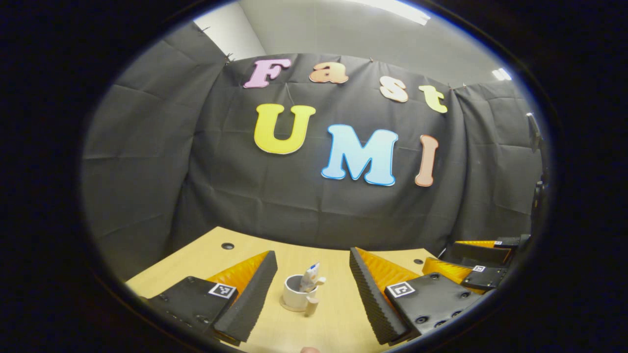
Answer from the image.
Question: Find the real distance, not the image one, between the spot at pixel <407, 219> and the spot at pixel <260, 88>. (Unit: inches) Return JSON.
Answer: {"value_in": 54}

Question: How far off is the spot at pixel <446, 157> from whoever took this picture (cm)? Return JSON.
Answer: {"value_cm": 80}

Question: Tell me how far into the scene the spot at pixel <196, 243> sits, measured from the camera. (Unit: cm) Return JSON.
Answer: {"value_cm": 52}

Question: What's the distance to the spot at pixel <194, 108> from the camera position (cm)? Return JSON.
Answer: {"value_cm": 77}

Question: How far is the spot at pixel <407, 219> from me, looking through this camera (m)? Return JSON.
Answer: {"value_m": 0.81}

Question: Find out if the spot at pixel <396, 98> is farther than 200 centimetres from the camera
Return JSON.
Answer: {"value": false}

